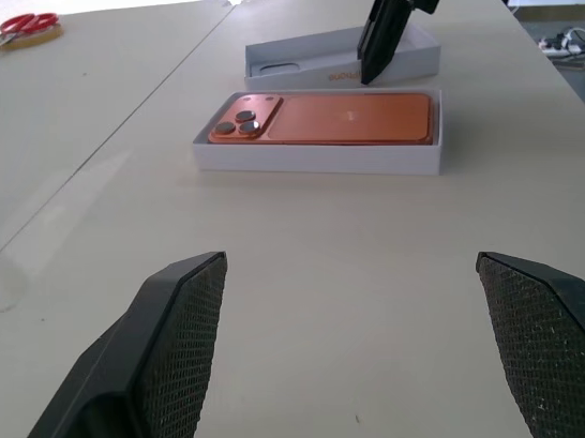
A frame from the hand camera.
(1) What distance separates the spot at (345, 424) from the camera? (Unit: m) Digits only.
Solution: 0.155
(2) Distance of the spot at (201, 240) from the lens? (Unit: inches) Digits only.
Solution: 10.0
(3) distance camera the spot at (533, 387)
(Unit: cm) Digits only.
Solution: 7.6
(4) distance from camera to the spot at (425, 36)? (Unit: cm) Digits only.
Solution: 40.3
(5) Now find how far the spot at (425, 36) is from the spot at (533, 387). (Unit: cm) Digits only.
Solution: 39.5
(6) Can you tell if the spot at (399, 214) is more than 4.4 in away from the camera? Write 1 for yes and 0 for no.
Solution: 1
